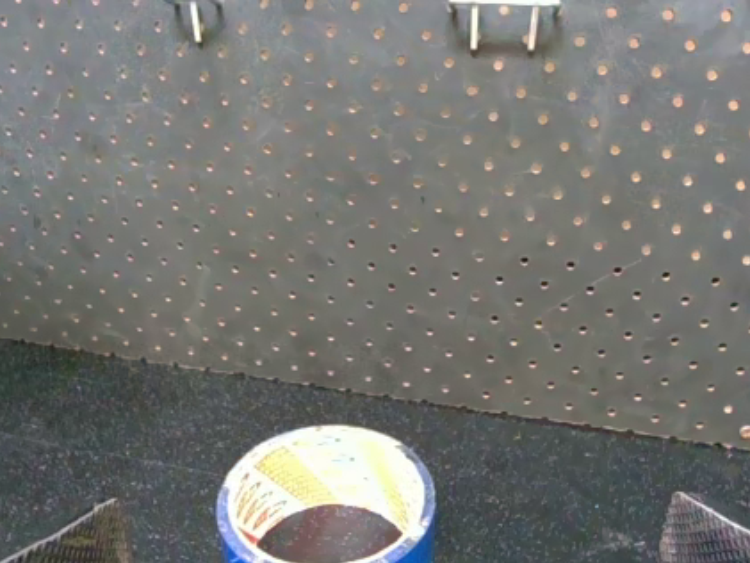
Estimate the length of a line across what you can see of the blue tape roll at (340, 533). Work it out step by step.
Actual span ~ 8.5 cm
Edge pixels: (221, 533), (433, 533)
Apparent span = 433 - 221 = 212 px
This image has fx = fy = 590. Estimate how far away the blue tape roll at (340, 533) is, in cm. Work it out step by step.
Depth = focal length * actual span / apparent span = 590 * 8.5 / 212 = 23.7 cm
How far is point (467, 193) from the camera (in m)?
0.325
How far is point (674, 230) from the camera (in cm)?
30.7
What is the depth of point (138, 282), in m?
0.398
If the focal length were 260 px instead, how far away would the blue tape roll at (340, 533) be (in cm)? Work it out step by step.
Depth = focal length * actual span / apparent span = 260 * 8.5 / 212 = 10.4 cm
